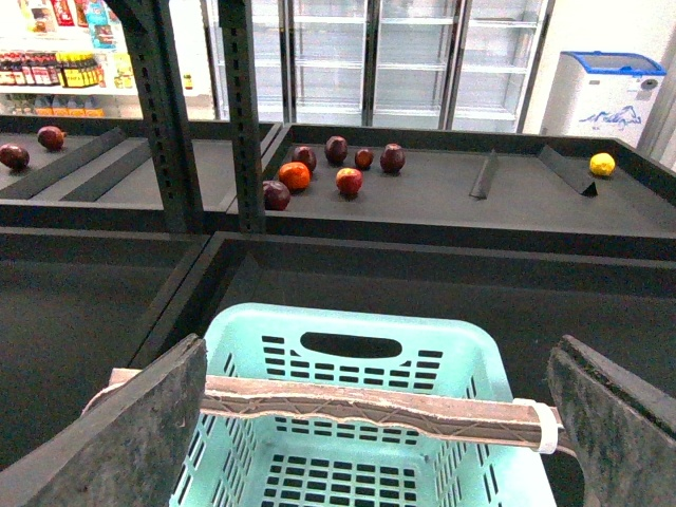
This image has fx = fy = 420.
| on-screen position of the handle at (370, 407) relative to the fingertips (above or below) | below |
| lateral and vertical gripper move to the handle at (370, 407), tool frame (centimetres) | right: 0.8 and down: 10.2 |
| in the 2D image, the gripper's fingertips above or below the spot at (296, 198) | below |
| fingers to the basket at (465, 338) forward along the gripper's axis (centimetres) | 24.7 |
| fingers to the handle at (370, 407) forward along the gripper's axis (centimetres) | 6.9 |
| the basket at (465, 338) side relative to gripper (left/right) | right |
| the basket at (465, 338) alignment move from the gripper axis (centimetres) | right: 12.0 and down: 21.1 |
